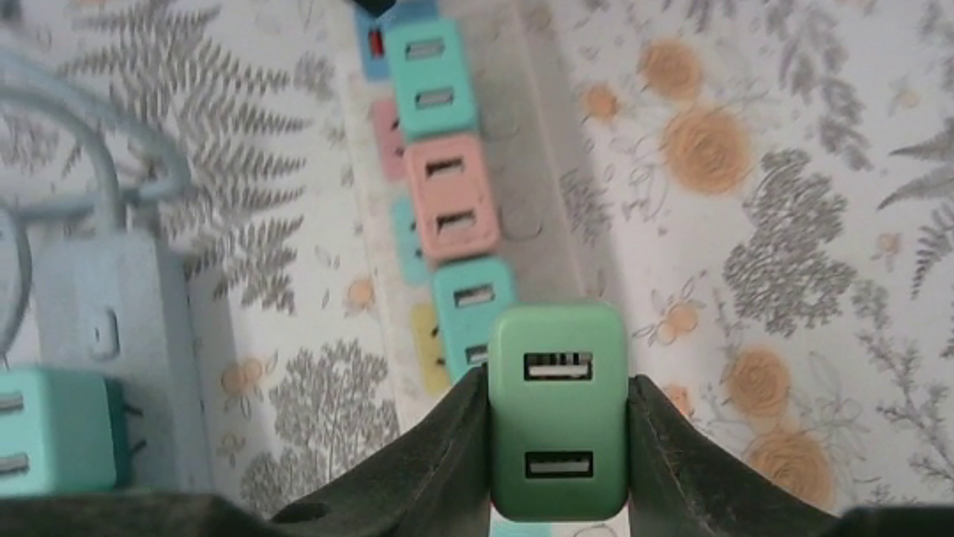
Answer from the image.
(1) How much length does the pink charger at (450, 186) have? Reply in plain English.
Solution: It's 4.0 cm long.
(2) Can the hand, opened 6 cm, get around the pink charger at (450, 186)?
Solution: yes
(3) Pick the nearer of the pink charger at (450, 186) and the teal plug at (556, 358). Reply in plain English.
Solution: That's the teal plug.
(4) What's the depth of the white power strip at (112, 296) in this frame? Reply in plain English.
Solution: 25.2 cm from the camera.
